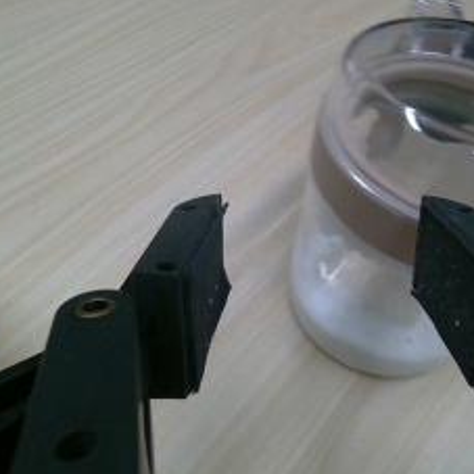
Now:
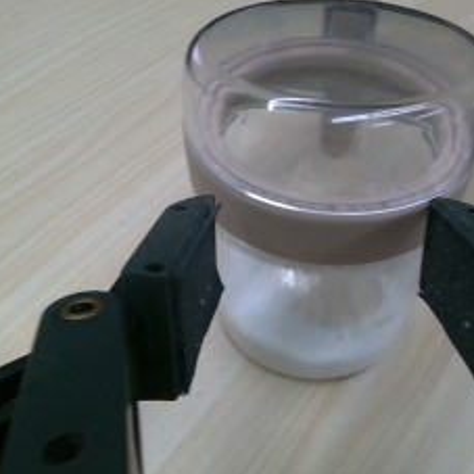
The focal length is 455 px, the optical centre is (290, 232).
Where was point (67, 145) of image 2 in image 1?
[114, 116]
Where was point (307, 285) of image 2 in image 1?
[379, 274]
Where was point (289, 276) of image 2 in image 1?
[363, 265]
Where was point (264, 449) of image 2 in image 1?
[316, 424]
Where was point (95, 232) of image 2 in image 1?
[146, 206]
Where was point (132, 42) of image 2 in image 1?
[174, 18]
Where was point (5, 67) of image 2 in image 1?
[46, 31]
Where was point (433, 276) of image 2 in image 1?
on the gripper
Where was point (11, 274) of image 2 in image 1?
[66, 241]
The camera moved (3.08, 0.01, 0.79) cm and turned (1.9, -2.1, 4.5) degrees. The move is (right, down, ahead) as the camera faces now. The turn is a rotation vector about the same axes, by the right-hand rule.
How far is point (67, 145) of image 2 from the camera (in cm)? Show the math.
Match in image 1: (114, 116)
Lens distortion: small
Corrected for the turn = (114, 116) rotated by (-1.9, 2.1, -4.5) degrees = (126, 147)
Disparity in x = 126 - 67 = 59 px
Pixels from centre = 126 - 290 = -164 px
Depth = (focal length × move right - pixels from centre × move ahead) / disparity = (455 × 3.08 - (-164) × 0.79) / 59 = (1401.4 - (-129.56)) / 59 = 1530.96 / 59 = 25.9 cm
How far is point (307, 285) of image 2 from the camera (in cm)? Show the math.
Match in image 1: (379, 274)
Lens distortion: small
Corrected for the turn = (379, 274) rotated by (-1.9, 2.1, -4.5) degrees = (400, 282)
Disparity in x = 400 - 307 = 93 px
Pixels from centre = 400 - 290 = 110 px
Depth = (focal length × move right - pixels from centre × move ahead) / disparity = (455 × 3.08 - 110 × 0.79) / 93 = (1401.4 - 86.9) / 93 = 1314.5 / 93 = 14.1 cm
